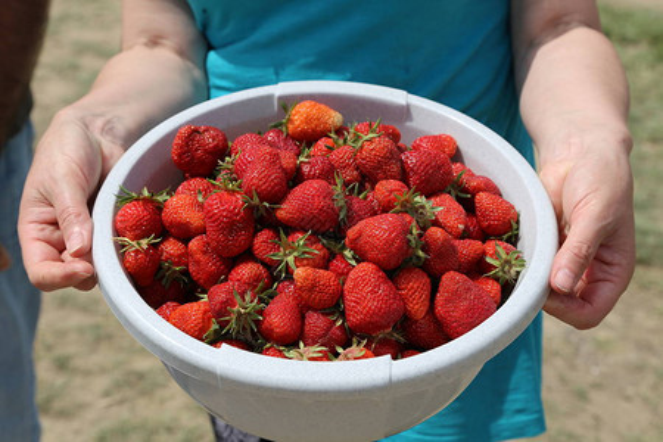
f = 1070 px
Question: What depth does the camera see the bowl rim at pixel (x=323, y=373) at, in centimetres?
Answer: It's 59.9 centimetres away.

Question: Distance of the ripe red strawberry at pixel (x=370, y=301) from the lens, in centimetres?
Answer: I'd say 64.1 centimetres.

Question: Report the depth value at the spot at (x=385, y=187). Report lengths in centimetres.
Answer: The depth is 69.9 centimetres.

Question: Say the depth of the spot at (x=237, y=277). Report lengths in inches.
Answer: 26.5 inches from the camera.

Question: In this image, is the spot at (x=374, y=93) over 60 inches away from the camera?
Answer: No

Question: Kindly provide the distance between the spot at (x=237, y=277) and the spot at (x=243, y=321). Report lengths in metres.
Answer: Around 0.033 metres.

